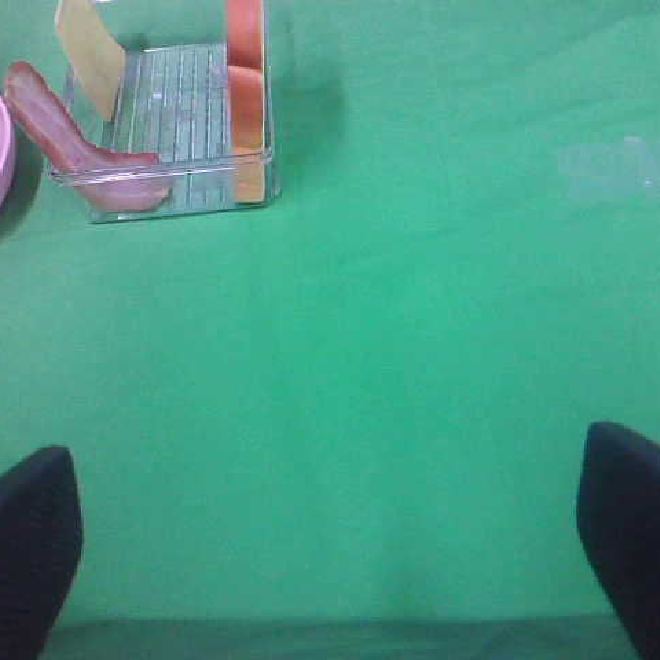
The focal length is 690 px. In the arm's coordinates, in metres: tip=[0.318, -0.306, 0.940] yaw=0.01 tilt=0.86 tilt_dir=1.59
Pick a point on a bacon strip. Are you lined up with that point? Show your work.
Bacon strip: at (39, 110)
Spot straight below the gripper: (310, 600)
Error right in the picture ≈ -0.150 m
Error up in the picture ≈ 0.253 m
Picture right, in the arm's axes = (cos(yaw), sin(yaw)) = (cos(0.01), sin(0.01)) = (1.000, 0.010)
Picture up, in the arm's axes = (-sin(yaw), cos(yaw)) = (-0.010, 1.000)
Move = error right × picture right + error up × picture up = -0.150 × (1.000, 0.010) + 0.253 × (-0.010, 1.000) = (-0.153, 0.252) m
Goal = tip + move = (0.318, -0.306) + (-0.153, 0.252) = (0.165, -0.054) m
Distance to move = √((-0.153)² + 0.252²) = 0.295 m
Lined up (within 0.02 m)? 0.295 ≥ 0.02, so no
